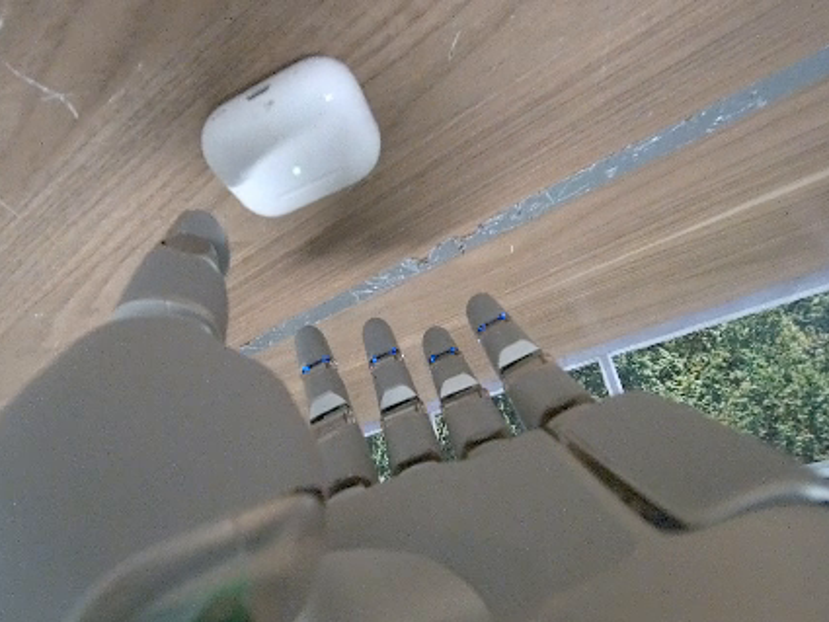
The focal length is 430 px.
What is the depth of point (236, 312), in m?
0.268
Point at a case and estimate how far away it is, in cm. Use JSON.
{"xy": [291, 133], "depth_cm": 14.3}
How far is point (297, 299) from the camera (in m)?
0.266
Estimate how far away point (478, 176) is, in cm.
20.3
